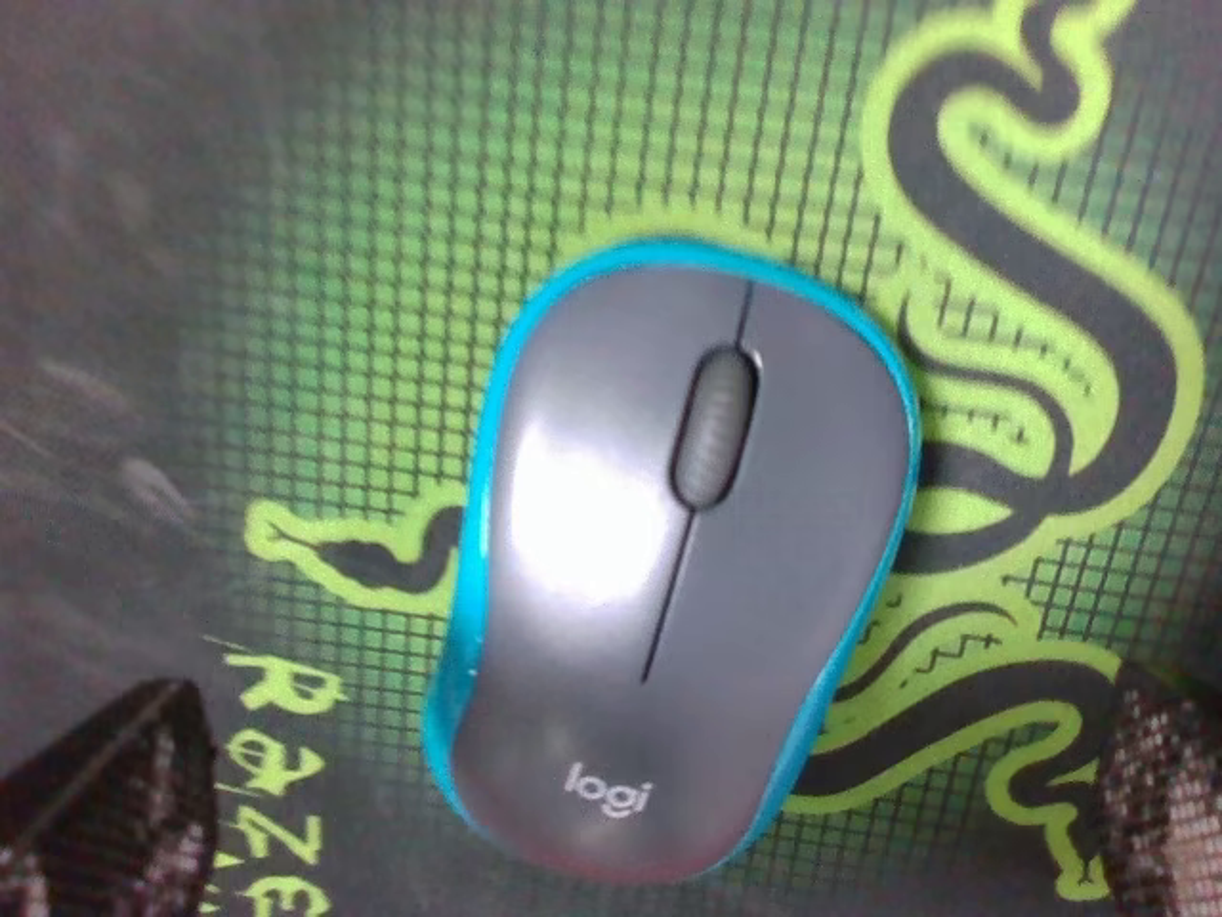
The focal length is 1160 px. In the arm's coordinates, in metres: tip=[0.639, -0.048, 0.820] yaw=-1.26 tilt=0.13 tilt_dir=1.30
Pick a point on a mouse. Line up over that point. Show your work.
Mouse: at (697, 457)
Spot straight below the gripper: (652, 620)
Offset right in the image ~ 0.005 m
Offset up in the image ~ 0.021 m
Image right, in the arm's axes = (cos(yaw), sin(yaw)) = (cos(-1.26), sin(-1.26)) = (0.306, -0.952)
Image up, in the arm's axes = (-sin(yaw), cos(yaw)) = (0.952, 0.306)
Move = offset right * image right + offset up * image up = 0.005 * (0.306, -0.952) + 0.021 * (0.952, 0.306) = (0.022, 0.002) m
New position = tip + move = (0.639, -0.048) + (0.022, 0.002) = (0.661, -0.046) m
Distance to move = sqrt(0.022**2 + 0.002**2) = 0.022 m
Lined up already (within 0.02 m)? 0.022 >= 0.02, so no
